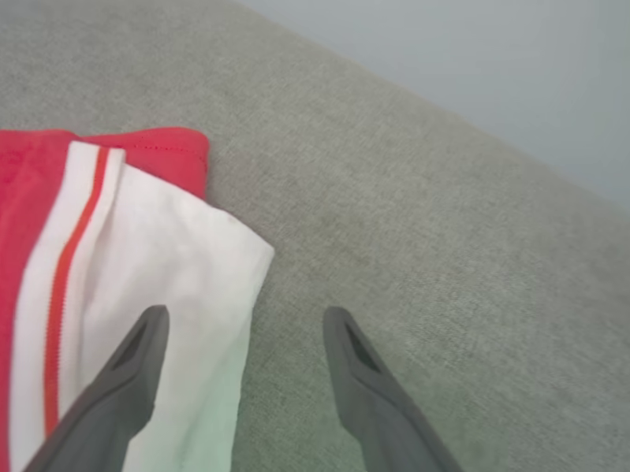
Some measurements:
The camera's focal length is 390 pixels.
In the real scene, pixel (486, 350) and pixel (337, 218) are separated by 8.3 cm, point to point.
From the viewpoint of this photo, pixel (550, 389) is 17.5 cm away.
The camera sees pixel (416, 124) at a depth of 24.5 cm.
From where the picture was taken, pixel (132, 129) is about 19.1 cm away.
Pixel (240, 451) appears at a camera distance of 13.5 cm.
Pixel (337, 218) has a depth from the camera of 19.0 cm.
